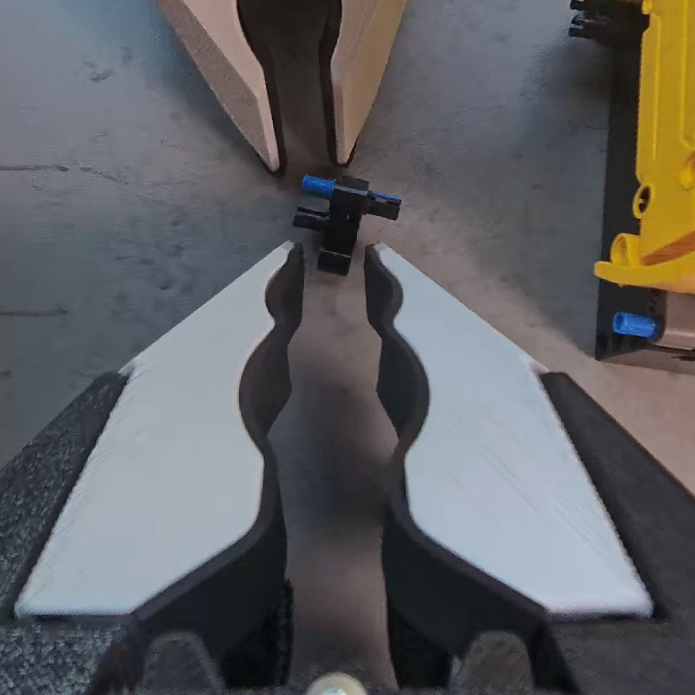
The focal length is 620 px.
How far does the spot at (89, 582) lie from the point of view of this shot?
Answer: 6.7cm.
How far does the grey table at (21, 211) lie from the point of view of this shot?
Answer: 15.3cm.
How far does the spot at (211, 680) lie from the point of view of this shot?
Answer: 6.0cm.
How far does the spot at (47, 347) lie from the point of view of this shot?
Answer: 14.9cm.
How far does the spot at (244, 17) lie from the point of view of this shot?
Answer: 13.1cm.
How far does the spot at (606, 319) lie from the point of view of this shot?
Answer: 15.3cm.
